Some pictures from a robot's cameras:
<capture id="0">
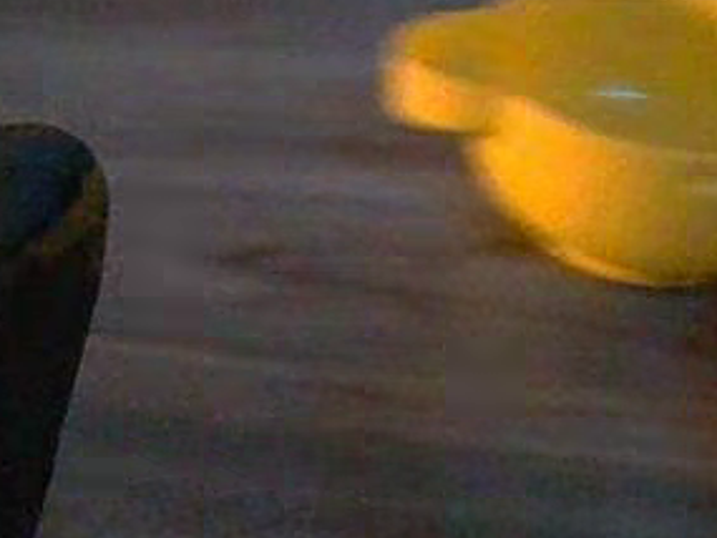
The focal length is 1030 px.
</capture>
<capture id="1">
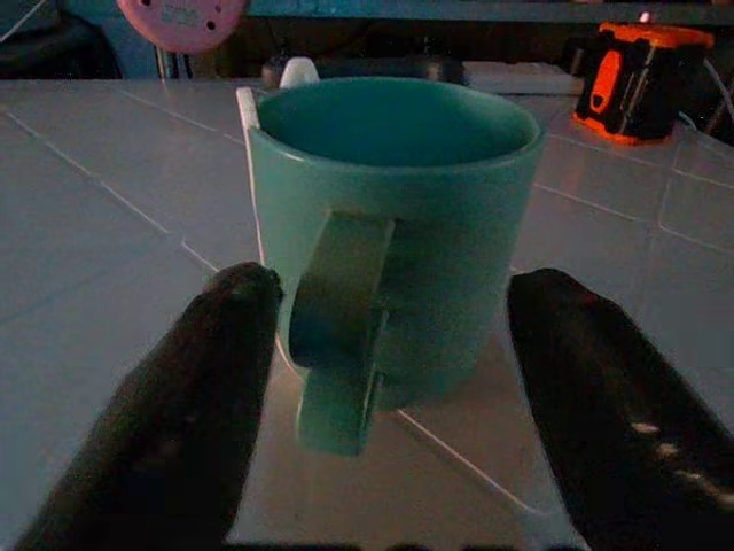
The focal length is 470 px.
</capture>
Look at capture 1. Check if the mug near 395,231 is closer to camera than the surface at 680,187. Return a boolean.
True
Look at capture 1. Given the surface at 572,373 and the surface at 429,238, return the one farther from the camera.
The surface at 429,238
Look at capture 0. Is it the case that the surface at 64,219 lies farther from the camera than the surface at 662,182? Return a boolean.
False
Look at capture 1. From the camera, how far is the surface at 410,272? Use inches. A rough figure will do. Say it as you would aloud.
Four inches
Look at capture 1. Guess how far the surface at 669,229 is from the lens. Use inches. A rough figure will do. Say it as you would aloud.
Eleven inches
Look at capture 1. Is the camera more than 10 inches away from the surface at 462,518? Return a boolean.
False
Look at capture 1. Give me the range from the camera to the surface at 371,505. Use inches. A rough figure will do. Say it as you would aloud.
Five inches
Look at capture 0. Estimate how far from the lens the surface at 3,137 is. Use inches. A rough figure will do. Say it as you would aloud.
Four inches
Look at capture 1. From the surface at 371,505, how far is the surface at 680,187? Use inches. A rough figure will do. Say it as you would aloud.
Thirteen inches
